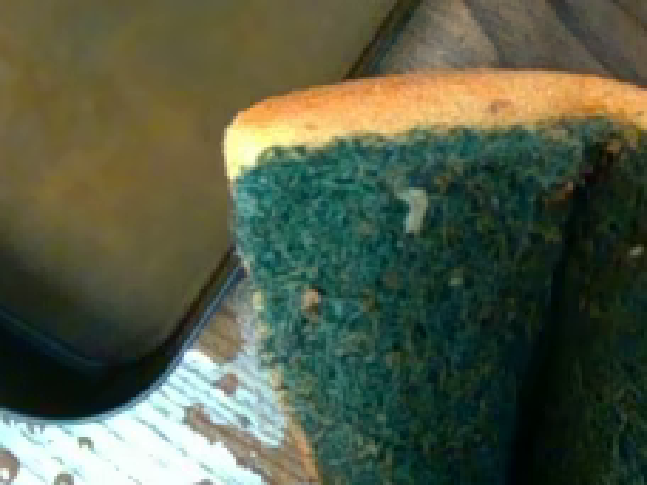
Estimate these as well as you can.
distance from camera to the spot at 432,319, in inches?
Somewhere near 3 inches.
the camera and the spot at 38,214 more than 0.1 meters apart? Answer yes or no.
yes
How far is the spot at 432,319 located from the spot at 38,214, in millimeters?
~176 millimeters
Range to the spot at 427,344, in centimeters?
Depth: 7 centimeters.
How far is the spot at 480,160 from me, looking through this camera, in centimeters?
The spot at 480,160 sits about 7 centimeters away.
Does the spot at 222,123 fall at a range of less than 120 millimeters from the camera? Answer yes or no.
no
